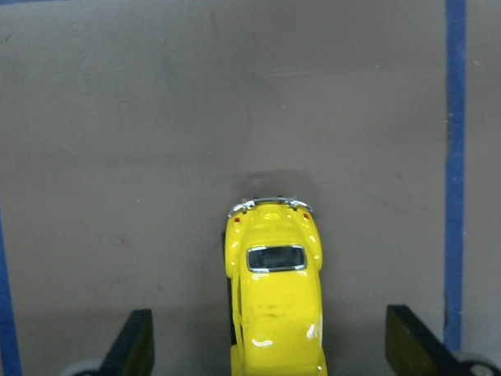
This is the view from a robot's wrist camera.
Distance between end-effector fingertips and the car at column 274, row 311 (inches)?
0.2 inches
